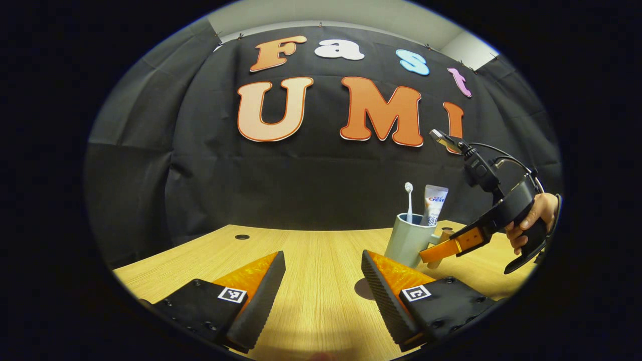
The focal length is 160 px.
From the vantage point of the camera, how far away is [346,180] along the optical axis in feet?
1.96

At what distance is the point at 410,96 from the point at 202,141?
92.9cm

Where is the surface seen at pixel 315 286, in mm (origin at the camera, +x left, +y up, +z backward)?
(12, -275, -310)

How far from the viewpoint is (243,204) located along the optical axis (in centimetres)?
59.9

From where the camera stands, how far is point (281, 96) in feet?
1.74

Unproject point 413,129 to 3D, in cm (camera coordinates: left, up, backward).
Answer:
(-38.8, 26.5, -55.9)

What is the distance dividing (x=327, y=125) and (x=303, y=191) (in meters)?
0.29

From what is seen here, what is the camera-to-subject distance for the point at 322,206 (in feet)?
2.01

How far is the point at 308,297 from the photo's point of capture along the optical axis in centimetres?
27.1

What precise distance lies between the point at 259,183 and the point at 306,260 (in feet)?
1.19

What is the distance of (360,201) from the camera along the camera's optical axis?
61.5 cm

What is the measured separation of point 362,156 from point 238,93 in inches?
24.25

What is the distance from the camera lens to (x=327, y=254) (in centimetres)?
46.2

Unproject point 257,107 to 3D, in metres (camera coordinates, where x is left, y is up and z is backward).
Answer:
(0.254, 0.349, -0.533)

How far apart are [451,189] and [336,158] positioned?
612mm

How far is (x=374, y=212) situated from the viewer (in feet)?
2.06

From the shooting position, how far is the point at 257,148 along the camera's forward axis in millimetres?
564

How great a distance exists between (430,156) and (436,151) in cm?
5.2
